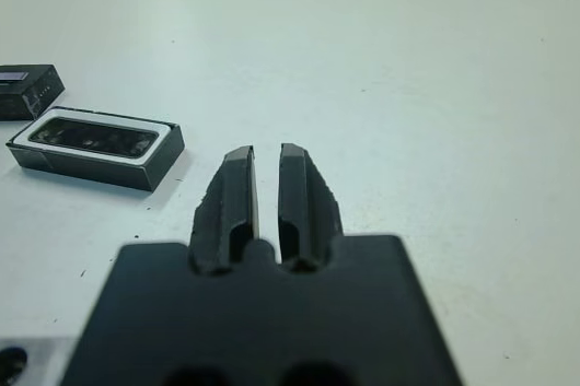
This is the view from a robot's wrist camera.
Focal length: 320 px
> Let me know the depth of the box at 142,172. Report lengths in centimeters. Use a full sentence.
Relative to the camera, the box at 142,172 sits at a depth of 20.1cm.
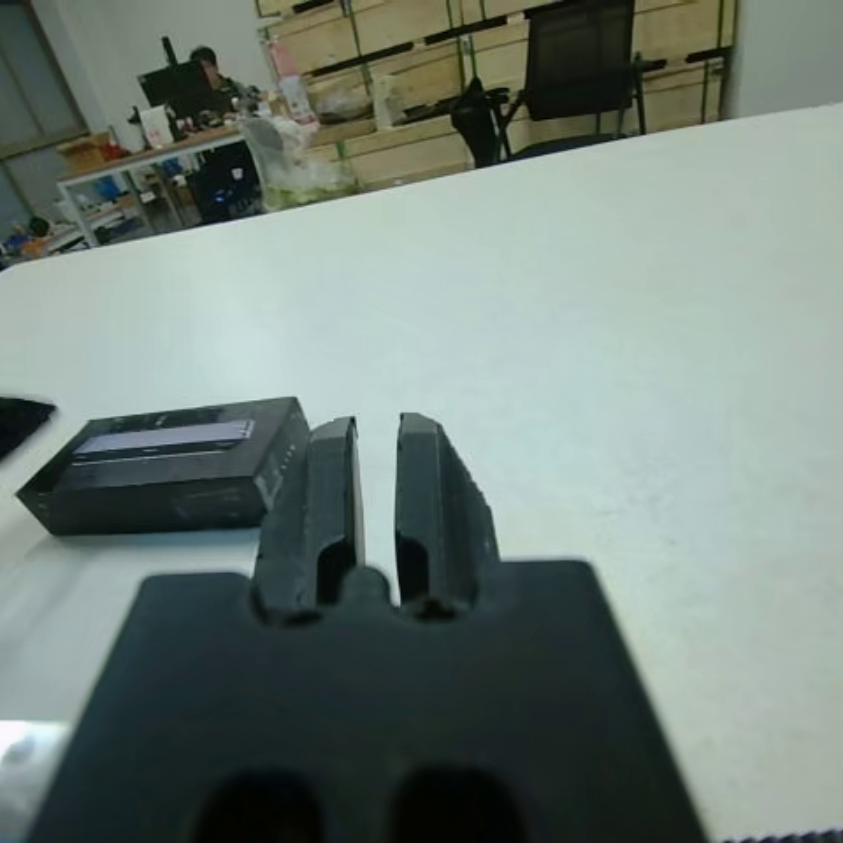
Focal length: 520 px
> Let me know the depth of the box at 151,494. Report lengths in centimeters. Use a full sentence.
Relative to the camera, the box at 151,494 sits at a depth of 20.2cm.
